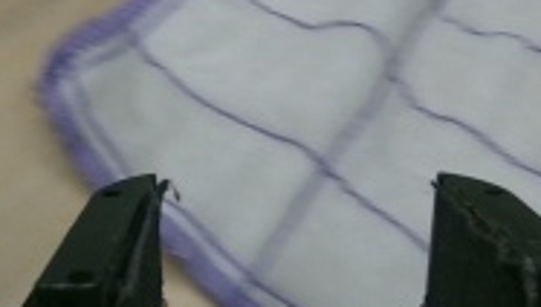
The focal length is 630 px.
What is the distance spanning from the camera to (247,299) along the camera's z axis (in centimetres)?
15.3

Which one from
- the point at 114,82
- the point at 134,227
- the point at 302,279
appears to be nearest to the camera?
the point at 134,227

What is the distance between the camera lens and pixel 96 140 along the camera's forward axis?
0.177 metres

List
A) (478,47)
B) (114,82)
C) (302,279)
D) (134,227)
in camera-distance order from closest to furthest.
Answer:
(134,227)
(302,279)
(114,82)
(478,47)

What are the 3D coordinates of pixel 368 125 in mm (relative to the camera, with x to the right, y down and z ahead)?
(29, -8, 191)

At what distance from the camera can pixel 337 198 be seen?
174mm

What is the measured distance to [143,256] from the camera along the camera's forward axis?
86mm

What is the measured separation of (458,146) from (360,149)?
0.031 m

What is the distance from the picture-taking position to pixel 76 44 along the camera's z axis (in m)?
0.199

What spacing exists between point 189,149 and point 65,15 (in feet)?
0.227

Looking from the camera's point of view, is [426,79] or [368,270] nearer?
[368,270]

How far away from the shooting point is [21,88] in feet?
0.611

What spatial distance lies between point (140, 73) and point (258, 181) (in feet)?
0.174

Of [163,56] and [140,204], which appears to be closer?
[140,204]

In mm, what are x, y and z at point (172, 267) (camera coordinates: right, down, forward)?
(-25, 29, 156)

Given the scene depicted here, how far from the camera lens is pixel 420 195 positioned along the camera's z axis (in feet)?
0.582

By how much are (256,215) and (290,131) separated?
0.103ft

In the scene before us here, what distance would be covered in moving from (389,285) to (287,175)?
4.1 centimetres

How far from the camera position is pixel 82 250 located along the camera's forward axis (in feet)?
0.250

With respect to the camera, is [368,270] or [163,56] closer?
[368,270]

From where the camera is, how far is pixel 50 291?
68mm

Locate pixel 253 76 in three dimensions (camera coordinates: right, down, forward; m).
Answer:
(-0.006, -0.024, 0.199)

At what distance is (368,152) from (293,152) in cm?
2.2
